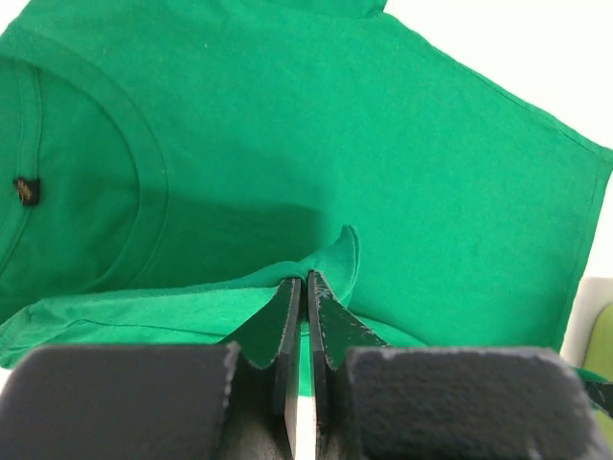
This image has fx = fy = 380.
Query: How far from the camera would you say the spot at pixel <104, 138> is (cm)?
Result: Looks like 24.9 centimetres.
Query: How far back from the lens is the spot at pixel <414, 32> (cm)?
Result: 34.6 centimetres, roughly.
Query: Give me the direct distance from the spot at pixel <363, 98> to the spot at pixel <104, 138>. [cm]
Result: ~20.9 centimetres
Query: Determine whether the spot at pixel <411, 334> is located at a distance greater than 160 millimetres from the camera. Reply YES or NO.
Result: YES
